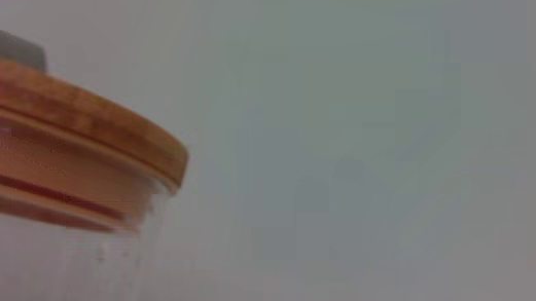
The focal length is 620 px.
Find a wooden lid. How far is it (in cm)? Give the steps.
Pixel: (35, 99)
Edges: (81, 143), (100, 98)
Span in pixels = √((100 - 81)² + (143 - 98)²) = 49 px
True span ≈ 1.4 cm
Depth = focal length · true span / span in pixels = 620 · 1.4 / 49 = 17.7 cm
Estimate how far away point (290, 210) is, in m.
0.339
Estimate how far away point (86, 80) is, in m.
0.370
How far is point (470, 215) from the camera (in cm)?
32.9
